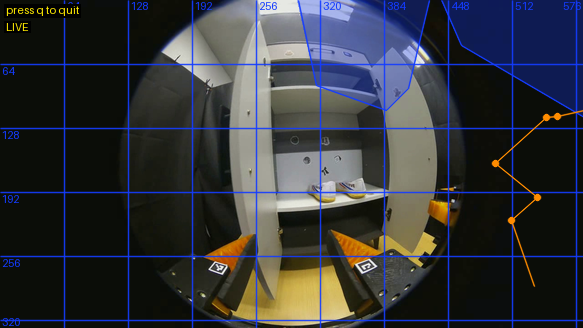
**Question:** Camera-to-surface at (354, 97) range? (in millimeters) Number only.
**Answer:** 528

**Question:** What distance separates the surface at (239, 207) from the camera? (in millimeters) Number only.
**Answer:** 180

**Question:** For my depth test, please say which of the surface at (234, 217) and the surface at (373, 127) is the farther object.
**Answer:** surface at (234, 217)

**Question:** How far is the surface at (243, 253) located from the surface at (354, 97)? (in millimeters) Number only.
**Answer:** 687

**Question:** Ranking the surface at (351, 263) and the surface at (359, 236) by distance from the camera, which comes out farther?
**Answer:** surface at (359, 236)

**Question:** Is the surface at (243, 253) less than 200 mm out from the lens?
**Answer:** Yep

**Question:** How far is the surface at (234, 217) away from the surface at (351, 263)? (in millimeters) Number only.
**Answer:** 1246

